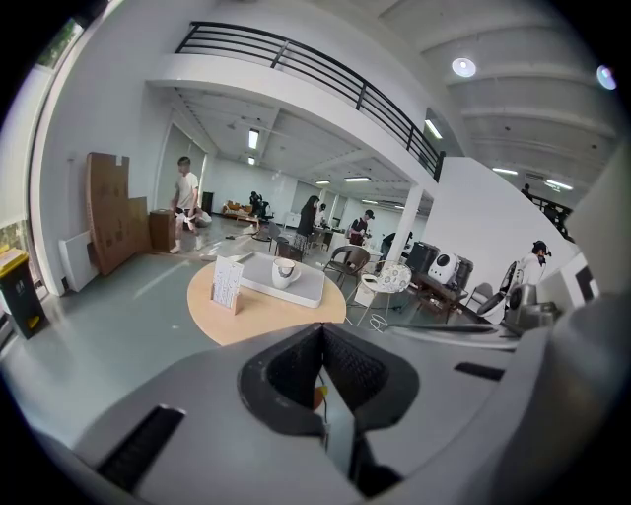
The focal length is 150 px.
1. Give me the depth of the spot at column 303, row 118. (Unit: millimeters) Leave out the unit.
2129
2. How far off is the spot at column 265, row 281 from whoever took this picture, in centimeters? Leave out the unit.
53.3
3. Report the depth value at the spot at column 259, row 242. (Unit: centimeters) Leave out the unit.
386.3
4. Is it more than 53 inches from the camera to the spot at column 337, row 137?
Yep
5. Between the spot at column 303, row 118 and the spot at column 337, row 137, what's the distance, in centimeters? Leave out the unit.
79.3
